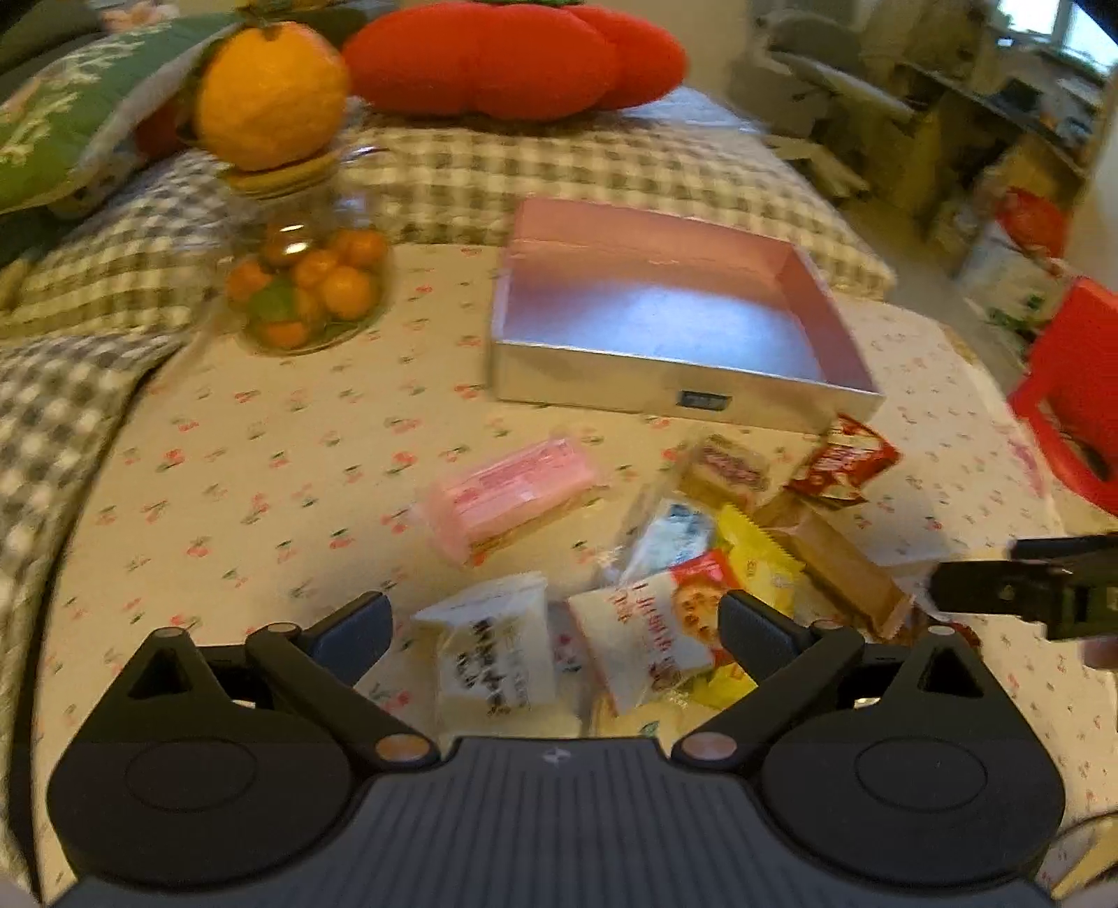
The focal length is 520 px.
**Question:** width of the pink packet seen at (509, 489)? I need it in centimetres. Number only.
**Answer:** 3.3

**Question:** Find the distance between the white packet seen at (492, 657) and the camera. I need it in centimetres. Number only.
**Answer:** 20.7

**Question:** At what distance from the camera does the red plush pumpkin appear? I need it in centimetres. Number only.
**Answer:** 32.9

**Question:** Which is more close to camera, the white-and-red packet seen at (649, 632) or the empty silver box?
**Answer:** white-and-red packet

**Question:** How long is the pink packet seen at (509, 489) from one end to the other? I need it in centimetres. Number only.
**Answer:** 8.5

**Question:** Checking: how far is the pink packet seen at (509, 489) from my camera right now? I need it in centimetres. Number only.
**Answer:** 24.6

